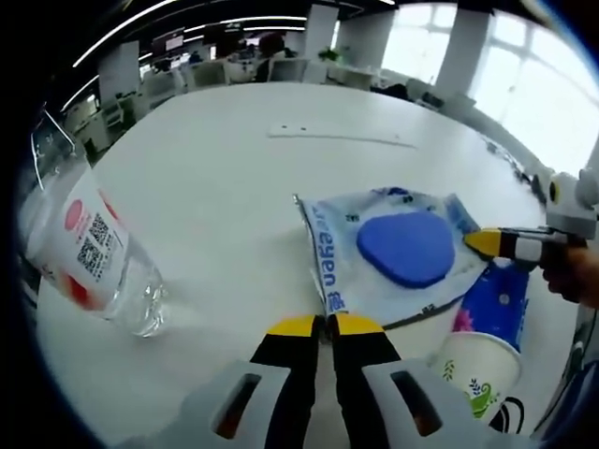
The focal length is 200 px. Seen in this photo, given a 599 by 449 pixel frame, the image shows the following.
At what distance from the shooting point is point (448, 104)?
1465mm

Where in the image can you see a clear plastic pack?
(393, 257)

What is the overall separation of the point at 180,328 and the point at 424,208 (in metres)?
0.255

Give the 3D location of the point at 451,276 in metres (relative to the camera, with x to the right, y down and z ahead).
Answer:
(0.121, 0.041, 0.148)

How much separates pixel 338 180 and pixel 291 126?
0.169m

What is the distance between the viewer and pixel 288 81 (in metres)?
1.614

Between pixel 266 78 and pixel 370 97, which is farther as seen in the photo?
pixel 266 78

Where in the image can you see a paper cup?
[473,369]

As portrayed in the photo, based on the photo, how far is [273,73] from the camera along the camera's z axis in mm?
1465

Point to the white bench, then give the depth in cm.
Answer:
(215, 178), 20.3 cm

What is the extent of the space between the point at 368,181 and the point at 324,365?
204 millimetres

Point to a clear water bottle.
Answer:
[89, 257]

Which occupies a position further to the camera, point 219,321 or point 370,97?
point 370,97

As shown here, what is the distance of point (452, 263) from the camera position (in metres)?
0.156

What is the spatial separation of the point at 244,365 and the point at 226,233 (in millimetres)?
121

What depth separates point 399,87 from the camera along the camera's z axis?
179.1 centimetres

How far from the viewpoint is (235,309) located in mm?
120

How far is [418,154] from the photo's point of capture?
32.3cm

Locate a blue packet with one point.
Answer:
(496,299)

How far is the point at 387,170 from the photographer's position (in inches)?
10.19

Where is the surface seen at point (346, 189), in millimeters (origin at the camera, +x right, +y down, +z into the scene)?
(31, -46, 216)

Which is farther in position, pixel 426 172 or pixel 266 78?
pixel 266 78
